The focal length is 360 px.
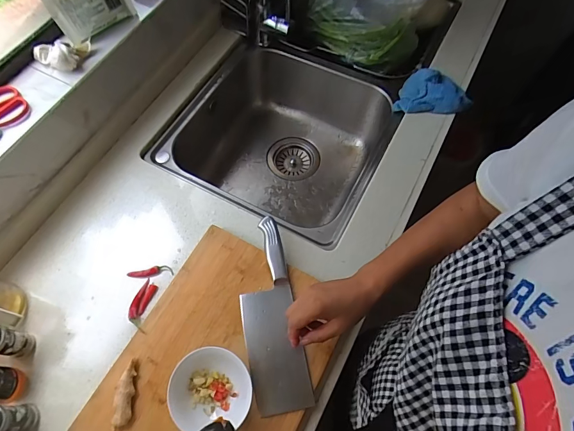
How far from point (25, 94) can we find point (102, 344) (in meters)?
0.439

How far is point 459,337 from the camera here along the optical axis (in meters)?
0.280

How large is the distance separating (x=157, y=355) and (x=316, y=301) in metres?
0.259

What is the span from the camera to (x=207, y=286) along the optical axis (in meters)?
0.575

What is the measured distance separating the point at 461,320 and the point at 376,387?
0.236 meters

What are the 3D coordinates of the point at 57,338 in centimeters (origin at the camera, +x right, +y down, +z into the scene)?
(-37.1, 19.8, 54.0)

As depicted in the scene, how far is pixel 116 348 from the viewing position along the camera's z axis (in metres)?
0.539

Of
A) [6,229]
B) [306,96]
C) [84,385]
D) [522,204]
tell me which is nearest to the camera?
[522,204]

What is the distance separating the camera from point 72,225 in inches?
25.07

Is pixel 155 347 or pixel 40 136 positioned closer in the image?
pixel 155 347

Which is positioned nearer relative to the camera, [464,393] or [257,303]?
[464,393]

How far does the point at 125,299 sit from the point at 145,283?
0.041m

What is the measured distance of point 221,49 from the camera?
866mm

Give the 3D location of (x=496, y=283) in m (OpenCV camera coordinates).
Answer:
(0.151, 0.050, 0.274)

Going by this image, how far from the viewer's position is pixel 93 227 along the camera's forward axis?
633mm

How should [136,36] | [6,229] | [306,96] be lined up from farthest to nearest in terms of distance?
[306,96]
[136,36]
[6,229]

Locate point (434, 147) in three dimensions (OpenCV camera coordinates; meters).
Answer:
(0.292, -0.134, 0.756)

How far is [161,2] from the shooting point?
0.745m

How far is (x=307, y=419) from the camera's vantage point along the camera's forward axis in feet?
1.641

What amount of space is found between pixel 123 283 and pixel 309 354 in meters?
0.328

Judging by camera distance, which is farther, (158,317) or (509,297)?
(158,317)

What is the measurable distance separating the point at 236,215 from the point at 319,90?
1.564ft

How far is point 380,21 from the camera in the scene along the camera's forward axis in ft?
2.861
